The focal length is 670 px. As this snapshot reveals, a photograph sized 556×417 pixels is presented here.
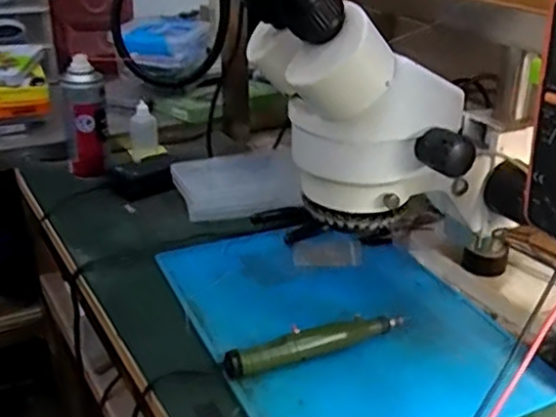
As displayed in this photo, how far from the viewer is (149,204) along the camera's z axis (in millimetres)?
847

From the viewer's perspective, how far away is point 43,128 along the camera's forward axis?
960 millimetres

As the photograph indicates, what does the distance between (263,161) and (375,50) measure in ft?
1.487

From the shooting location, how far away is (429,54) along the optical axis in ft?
2.776

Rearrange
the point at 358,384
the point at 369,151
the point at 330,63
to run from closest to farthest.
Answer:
1. the point at 330,63
2. the point at 369,151
3. the point at 358,384

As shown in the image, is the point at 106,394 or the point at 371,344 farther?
the point at 106,394

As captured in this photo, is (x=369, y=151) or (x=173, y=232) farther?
(x=173, y=232)

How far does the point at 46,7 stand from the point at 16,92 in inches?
10.23

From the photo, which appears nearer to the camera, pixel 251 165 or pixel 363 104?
pixel 363 104

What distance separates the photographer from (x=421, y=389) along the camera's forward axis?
53.1 centimetres

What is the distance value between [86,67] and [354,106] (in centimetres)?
47.8

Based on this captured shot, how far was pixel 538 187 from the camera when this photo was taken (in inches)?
18.91

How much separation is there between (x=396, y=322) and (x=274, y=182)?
0.288 metres

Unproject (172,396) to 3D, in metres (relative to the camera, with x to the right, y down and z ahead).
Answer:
(-0.079, 0.142, 0.521)

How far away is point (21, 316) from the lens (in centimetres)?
100.5

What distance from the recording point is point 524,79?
0.568 meters

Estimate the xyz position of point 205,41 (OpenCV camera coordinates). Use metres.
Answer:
(-0.107, -0.251, 1.018)

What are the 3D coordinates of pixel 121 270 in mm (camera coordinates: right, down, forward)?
(-155, 61, 691)

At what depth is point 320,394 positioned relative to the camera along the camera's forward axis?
0.517 meters

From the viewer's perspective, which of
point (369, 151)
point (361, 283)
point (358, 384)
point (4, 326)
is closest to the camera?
point (369, 151)

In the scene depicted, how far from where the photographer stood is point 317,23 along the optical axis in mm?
415

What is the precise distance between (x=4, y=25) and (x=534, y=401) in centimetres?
96.5

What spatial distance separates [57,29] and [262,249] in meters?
0.607
